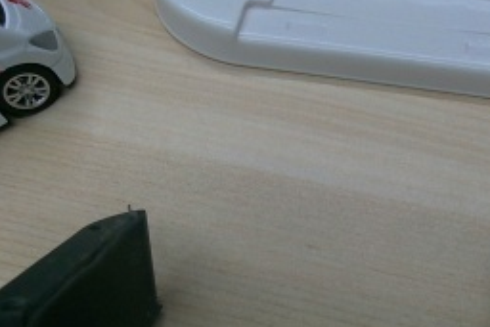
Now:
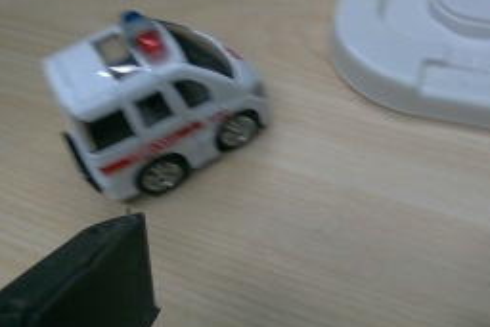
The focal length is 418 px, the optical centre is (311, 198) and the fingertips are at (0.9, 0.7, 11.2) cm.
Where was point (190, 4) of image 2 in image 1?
out of view
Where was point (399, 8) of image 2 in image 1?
out of view
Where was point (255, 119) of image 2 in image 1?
[51, 76]
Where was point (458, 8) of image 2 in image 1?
out of view
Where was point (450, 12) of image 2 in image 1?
out of view
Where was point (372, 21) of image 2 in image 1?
out of view
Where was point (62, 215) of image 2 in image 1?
out of view
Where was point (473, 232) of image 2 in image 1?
[305, 191]
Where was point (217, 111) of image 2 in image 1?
out of view
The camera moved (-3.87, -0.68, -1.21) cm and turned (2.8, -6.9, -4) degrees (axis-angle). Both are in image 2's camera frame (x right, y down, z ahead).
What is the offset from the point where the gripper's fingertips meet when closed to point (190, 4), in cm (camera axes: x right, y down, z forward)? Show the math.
In image 1: out of view, so can't triangulate
Depth ≈ 18.9 cm
Right of the camera = (x - centre x) × depth / focal length = (190 - 311) × 18.9 / 418 = -5.5 cm
Down from the camera = (y - centre y) × depth / focal length = (4 - 198) × 18.9 / 418 = -8.8 cm
From the fingertips = (right, down, depth) - fingertips = (-5.5, -8.8, 18.9) - (0.9, 0.7, 11.2) = (-6.4, -9.5, 7.7) cm
Would closing now pinch that exact spot? no
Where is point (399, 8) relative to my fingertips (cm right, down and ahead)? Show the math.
In image 1: out of view, so can't triangulate
Depth ≈ 16.4 cm
Right of the camera = (x - centre x) × depth / focal length = (399 - 311) × 16.4 / 418 = 3.5 cm
Down from the camera = (y - centre y) × depth / focal length = (8 - 198) × 16.4 / 418 = -7.5 cm
From the fingertips = (right, down, depth) - fingertips = (3.5, -7.5, 16.4) - (0.9, 0.7, 11.2) = (2.6, -8.2, 5.2) cm
Would closing now pinch that exact spot? no
